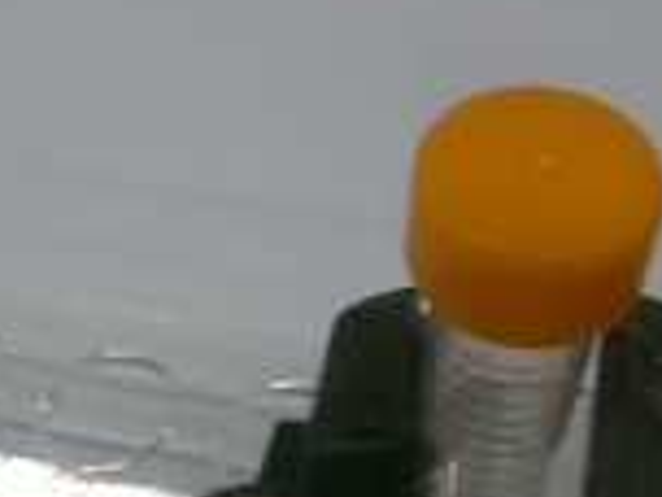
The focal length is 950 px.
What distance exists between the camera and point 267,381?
20.9 centimetres

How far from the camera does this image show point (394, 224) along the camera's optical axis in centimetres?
23.7

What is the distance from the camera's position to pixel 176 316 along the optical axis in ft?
0.727

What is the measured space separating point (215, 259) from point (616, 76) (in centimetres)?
12.6

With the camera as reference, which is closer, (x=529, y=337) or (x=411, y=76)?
(x=529, y=337)

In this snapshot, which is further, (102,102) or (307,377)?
(102,102)

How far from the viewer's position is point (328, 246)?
0.765 ft

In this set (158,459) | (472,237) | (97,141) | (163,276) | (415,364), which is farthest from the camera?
(97,141)

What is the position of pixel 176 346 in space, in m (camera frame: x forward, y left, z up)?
(0.216, 0.034, -0.022)

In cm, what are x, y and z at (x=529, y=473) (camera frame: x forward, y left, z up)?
(9.0, -2.0, -2.2)

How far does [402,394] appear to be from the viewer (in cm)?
8.1

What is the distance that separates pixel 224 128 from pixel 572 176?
0.204m

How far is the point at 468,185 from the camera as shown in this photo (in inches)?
2.61

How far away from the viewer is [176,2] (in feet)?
0.990

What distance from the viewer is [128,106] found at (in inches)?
10.65

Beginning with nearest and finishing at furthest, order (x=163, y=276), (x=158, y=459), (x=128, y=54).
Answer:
(x=158, y=459)
(x=163, y=276)
(x=128, y=54)

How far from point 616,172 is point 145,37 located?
24.3cm

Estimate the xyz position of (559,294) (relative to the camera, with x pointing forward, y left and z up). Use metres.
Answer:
(0.066, -0.016, -0.003)

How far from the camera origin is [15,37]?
29.4 centimetres

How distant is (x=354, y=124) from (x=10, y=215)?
0.301 ft
